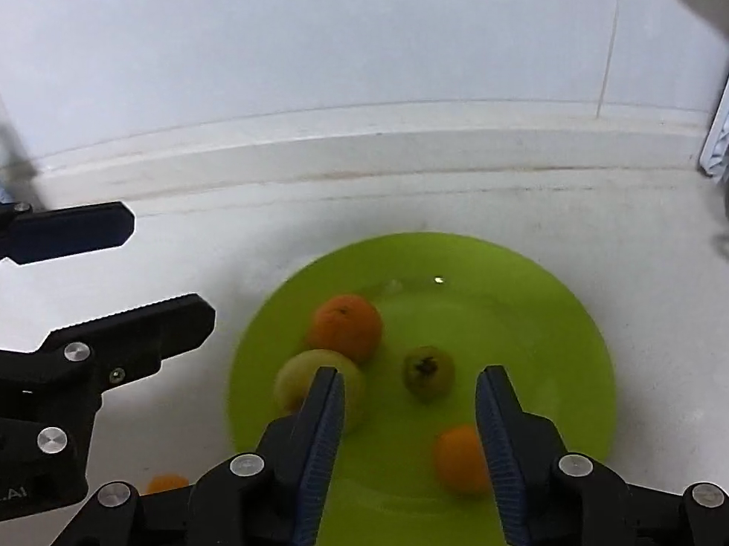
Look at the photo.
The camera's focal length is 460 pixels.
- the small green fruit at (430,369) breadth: 2.8 centimeters
